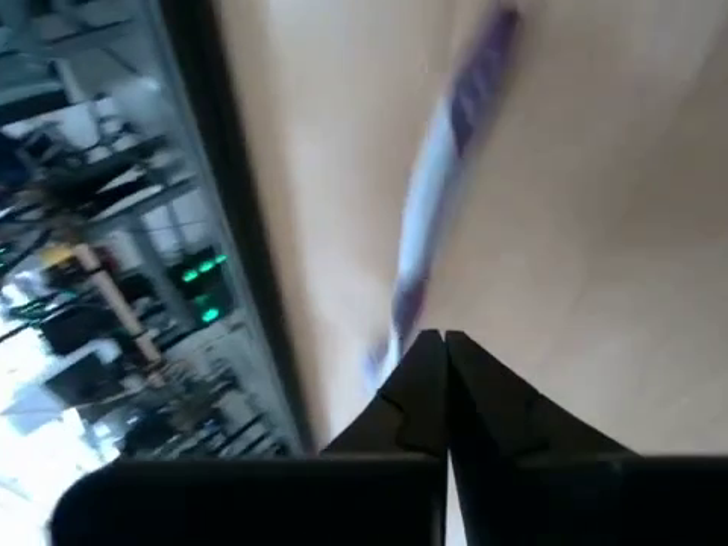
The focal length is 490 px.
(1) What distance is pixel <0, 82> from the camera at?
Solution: ~2.636 m
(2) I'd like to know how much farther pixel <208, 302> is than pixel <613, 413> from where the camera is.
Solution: ~3.426 m
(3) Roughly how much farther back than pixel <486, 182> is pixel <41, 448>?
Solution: ~3.604 m
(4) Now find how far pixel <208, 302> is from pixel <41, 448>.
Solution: ~1.629 m
